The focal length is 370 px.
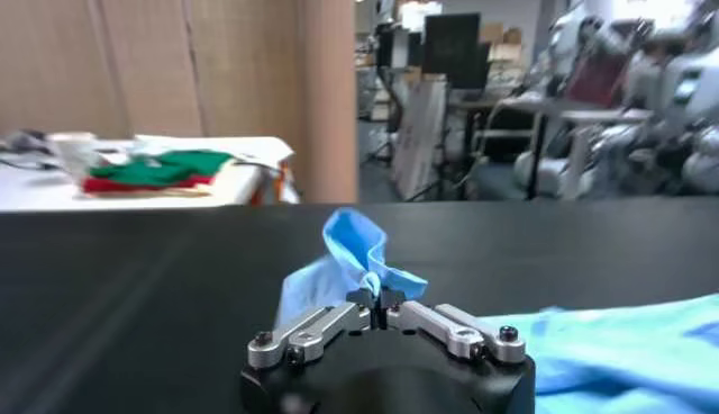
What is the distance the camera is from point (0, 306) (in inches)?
10.77

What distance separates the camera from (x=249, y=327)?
31.3cm
